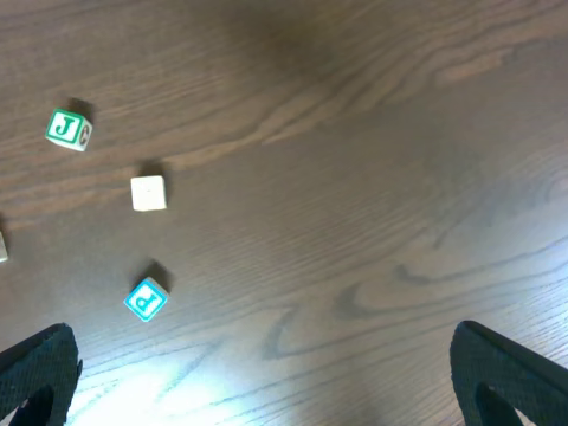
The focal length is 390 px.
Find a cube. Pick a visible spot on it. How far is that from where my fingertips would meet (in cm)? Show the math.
Where the fingertips would meet: at (257, 352), depth ≈ 9.5 cm
Cube: at (147, 299), depth ≈ 36.9 cm
Ahead = object depth - fingertip depth = 36.9 - 9.5 = 27.4 cm
Right of the fingertips ≈ -10.6 cm
Down from the fingertips ≈ 5.0 cm
Distance = √(ahead² + right² + down²) = √(27.4² + (-10.6)² + 5.0²) = 29.8 cm
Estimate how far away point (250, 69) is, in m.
0.431
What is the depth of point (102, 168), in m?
0.401
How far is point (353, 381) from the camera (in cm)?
42.3
